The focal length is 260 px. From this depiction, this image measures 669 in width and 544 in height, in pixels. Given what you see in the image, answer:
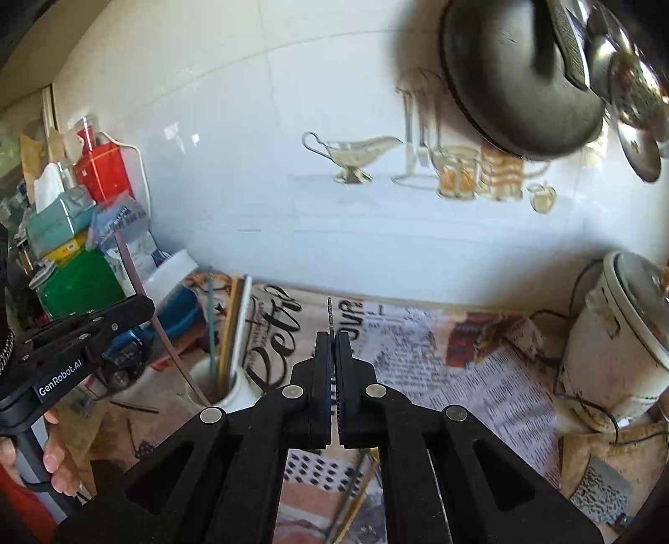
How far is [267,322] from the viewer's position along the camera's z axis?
0.49 m

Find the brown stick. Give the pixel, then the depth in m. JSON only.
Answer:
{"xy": [131, 269], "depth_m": 0.148}

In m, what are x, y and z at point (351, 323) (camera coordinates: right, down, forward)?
(0.045, 0.086, 0.468)

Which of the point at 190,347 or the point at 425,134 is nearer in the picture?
the point at 425,134

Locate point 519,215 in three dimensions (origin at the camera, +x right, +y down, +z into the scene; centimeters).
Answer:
(27.3, -8.6, 28.4)

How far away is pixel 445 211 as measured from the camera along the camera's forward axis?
32.3 cm

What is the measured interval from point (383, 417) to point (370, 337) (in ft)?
1.24

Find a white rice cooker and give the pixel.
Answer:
(619, 334)

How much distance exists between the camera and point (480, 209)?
0.30 m

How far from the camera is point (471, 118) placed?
212 mm

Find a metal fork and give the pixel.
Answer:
[330, 311]

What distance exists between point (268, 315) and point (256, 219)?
19.4cm

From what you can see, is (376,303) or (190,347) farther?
(190,347)

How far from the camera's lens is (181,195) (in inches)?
17.15

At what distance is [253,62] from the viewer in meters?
0.25

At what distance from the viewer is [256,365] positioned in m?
0.42

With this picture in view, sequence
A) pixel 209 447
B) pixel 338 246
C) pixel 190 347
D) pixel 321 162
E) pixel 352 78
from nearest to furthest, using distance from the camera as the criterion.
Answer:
1. pixel 209 447
2. pixel 352 78
3. pixel 321 162
4. pixel 338 246
5. pixel 190 347

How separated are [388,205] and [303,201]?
0.414 feet

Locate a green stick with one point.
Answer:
(345, 504)

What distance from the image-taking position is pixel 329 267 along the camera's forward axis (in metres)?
0.44

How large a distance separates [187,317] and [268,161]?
12.98 inches

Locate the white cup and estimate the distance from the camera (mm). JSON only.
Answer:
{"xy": [240, 395], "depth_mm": 290}
